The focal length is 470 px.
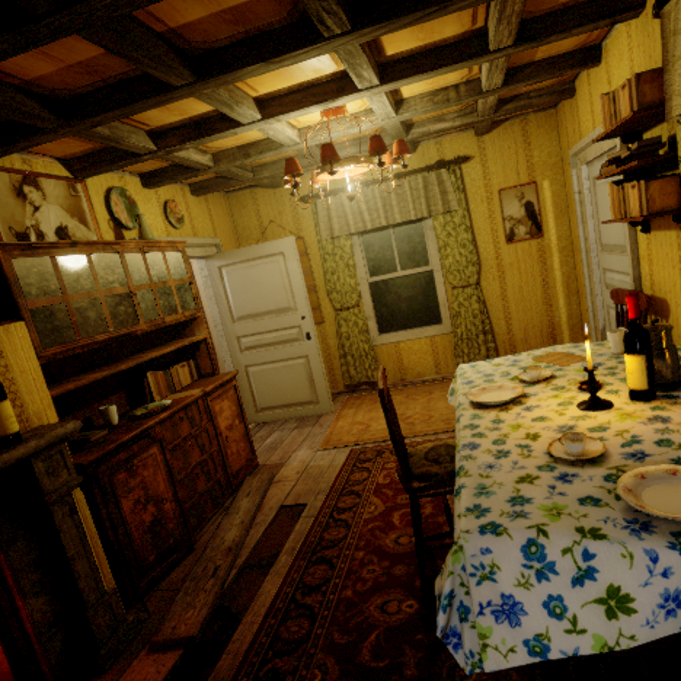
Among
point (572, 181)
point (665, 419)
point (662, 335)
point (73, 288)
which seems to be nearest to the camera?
point (665, 419)

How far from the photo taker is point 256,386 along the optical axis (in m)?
5.72

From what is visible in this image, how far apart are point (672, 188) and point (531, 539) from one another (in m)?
2.17

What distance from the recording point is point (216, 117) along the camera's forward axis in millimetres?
3402

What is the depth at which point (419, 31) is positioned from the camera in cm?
270

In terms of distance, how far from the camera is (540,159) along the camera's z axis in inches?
205

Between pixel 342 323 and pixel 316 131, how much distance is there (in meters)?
2.56

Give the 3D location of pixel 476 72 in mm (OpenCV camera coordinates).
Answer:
(1054, -2060, 3542)

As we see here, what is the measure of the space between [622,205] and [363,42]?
1831mm

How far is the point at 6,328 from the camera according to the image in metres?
2.44

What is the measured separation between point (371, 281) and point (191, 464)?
335 cm

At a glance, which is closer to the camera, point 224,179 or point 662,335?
point 662,335

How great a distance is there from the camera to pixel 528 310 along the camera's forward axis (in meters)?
5.57

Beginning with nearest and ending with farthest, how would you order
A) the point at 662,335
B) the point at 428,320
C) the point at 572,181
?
the point at 662,335 → the point at 572,181 → the point at 428,320

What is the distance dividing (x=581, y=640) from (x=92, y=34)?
2717mm

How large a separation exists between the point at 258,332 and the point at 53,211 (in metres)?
2.46

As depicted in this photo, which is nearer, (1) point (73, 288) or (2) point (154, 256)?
(1) point (73, 288)

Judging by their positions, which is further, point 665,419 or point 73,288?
point 73,288

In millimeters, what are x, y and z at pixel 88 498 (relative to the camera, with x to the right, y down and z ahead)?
(-1372, 866, 2628)

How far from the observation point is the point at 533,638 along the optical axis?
125cm

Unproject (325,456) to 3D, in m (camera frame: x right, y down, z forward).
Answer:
(-0.13, 1.10, 4.41)

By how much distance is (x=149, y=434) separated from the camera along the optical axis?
324 centimetres

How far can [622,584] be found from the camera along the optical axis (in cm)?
116
